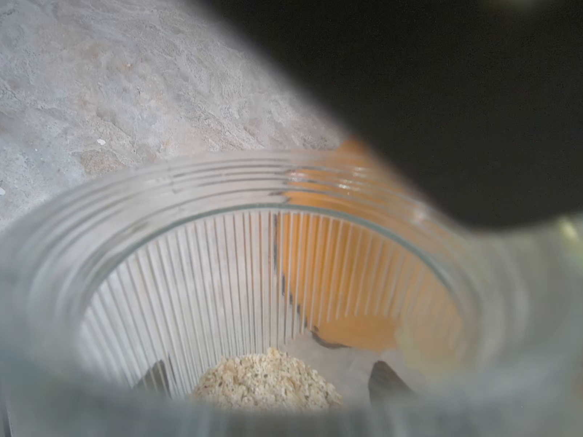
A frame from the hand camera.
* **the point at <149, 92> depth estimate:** 33.3 centimeters.
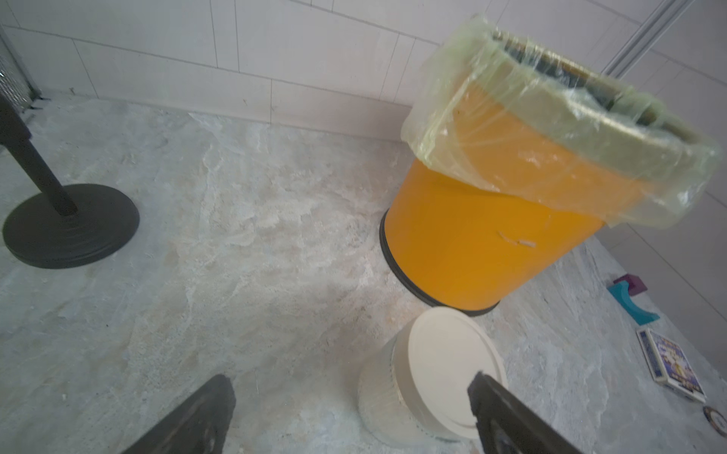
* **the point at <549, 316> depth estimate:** 40.9 centimeters.
